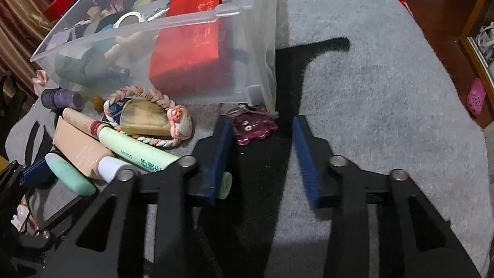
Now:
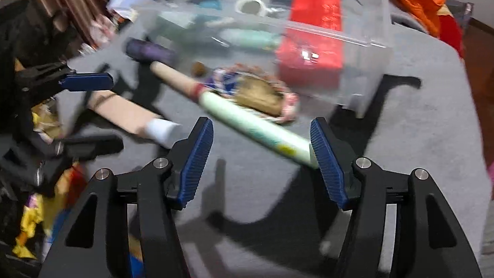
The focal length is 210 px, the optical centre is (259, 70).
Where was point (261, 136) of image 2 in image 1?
[153, 166]
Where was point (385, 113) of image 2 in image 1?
[307, 96]
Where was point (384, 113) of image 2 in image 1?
[306, 96]
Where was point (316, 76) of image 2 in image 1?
[194, 79]
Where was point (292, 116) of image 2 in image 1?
[184, 135]
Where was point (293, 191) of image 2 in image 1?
[207, 225]
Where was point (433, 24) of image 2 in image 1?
out of view
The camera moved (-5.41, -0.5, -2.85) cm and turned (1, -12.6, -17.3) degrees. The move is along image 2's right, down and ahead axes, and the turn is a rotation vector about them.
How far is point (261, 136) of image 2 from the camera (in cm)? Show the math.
In image 1: (153, 166)
Lens distortion: too large to triangulate
Depth ≈ 14.1 cm
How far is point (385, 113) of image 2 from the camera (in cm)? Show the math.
In image 1: (307, 96)
Lens distortion: too large to triangulate
Depth ≈ 14.9 cm
